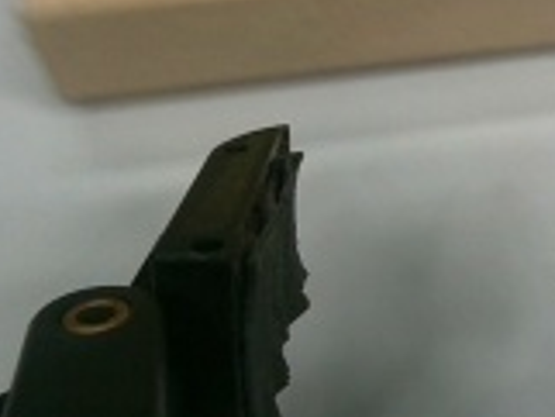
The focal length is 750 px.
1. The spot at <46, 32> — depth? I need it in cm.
12.8 cm
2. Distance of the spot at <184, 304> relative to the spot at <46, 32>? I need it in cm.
7.2 cm
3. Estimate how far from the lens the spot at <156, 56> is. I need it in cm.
13.6 cm
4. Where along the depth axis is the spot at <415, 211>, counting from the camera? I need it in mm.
131 mm
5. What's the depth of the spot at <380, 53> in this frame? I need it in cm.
14.2 cm
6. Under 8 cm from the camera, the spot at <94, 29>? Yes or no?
no
